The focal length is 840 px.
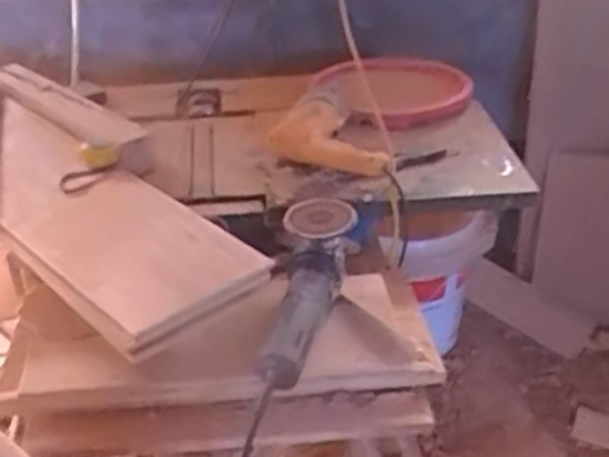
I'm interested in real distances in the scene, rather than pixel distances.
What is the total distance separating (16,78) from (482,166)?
87.1 centimetres

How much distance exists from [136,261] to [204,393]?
185 millimetres

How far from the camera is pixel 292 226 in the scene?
45.82 inches

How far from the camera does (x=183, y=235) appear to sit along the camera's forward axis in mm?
1136

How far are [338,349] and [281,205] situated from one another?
0.31 meters

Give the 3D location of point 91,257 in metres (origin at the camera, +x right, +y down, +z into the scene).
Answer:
(-0.268, 0.036, 1.054)

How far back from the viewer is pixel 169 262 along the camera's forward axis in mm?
1019

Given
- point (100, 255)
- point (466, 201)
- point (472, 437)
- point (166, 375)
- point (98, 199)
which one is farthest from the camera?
point (472, 437)

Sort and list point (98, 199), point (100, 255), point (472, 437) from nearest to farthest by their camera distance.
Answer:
point (100, 255) → point (98, 199) → point (472, 437)

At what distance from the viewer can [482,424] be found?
1845mm

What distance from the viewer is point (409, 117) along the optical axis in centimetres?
167.3

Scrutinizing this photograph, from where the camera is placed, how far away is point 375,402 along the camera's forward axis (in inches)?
40.21

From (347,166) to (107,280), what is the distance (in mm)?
500

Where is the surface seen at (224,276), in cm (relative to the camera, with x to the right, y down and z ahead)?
(-10.0, 6.0, 105.3)

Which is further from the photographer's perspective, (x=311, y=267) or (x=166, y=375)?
(x=311, y=267)

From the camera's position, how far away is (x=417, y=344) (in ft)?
3.49

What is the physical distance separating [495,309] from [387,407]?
1.29 m

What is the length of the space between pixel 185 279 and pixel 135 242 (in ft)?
0.42

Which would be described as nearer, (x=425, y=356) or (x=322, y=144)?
(x=425, y=356)

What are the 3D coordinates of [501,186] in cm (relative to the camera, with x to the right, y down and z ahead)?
(32.0, -6.8, 136.4)

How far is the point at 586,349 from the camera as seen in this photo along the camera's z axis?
2146 mm

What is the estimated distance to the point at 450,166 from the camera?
4.837ft

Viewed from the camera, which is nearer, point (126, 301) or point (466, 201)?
point (126, 301)
